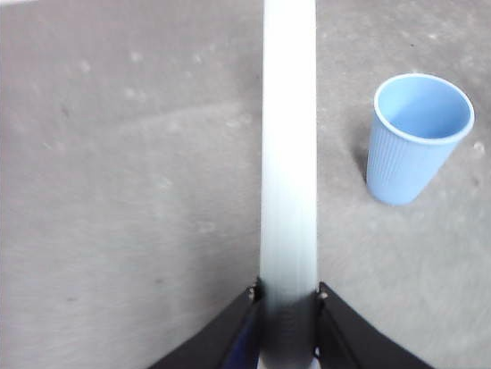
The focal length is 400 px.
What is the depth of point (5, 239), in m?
0.381
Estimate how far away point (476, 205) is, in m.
0.418
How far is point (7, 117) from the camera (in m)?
0.468
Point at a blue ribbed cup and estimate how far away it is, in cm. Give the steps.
Position in the image: (422, 116)
Endpoints: (367, 180), (446, 81)
Span in pixels = √((446 − 367)² + (180 − 81)²) = 127 px
Actual span ≈ 11.3 cm
Distance from the camera = focal length × actual span / span in pixels = 400 × 11.3 / 127 = 35.6 cm
